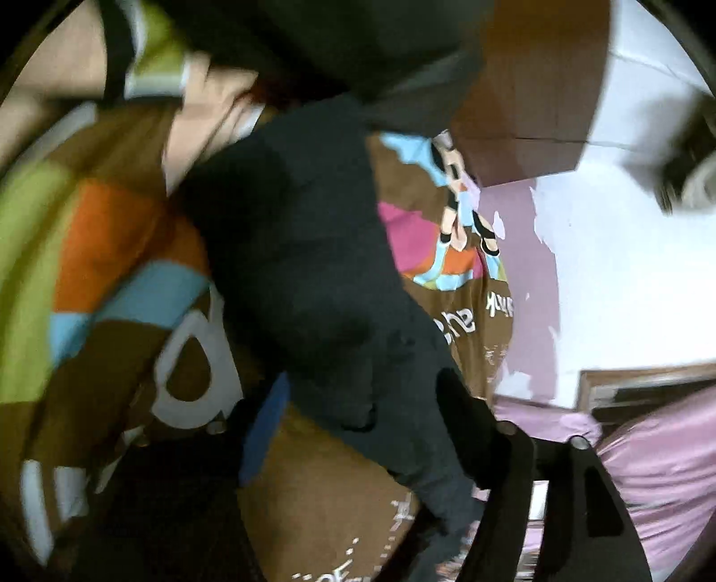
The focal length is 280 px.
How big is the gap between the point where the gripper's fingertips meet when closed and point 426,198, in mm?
237

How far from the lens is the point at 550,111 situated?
465 millimetres

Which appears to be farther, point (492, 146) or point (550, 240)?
point (550, 240)

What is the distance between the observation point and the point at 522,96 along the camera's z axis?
1.434 feet

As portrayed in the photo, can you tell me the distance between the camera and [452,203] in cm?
37.5

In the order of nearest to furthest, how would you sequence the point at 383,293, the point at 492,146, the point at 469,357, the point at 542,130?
the point at 383,293 → the point at 469,357 → the point at 542,130 → the point at 492,146

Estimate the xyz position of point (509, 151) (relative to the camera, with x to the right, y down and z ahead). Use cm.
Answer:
(50.4, -50.6, 71.7)

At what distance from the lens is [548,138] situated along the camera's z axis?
0.60 meters

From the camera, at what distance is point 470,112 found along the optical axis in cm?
53.6

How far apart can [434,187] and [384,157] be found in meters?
0.11

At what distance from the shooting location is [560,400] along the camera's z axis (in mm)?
930

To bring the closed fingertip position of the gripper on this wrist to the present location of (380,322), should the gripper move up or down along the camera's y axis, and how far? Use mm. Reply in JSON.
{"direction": "up", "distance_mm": 24}

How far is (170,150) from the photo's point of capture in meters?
0.09

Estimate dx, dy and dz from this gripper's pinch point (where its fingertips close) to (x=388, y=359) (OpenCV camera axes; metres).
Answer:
(0.016, -0.003, 0.021)

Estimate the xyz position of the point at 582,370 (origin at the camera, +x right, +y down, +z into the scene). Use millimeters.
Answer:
(974, 296, 879)

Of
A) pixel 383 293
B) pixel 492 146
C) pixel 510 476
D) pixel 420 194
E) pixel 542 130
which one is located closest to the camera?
pixel 510 476

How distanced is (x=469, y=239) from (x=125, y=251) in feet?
1.85

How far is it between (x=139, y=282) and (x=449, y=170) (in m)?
0.41

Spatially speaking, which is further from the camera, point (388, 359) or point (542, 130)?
point (542, 130)

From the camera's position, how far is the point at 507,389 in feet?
3.52

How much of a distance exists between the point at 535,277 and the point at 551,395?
1.768 feet

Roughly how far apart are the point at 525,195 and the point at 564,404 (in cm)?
95.1

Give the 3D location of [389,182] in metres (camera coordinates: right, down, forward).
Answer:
(0.027, -0.111, 0.236)

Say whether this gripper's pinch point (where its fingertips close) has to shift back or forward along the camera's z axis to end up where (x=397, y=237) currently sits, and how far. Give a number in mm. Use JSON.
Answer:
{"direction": "forward", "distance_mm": 127}

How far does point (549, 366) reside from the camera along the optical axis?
970mm
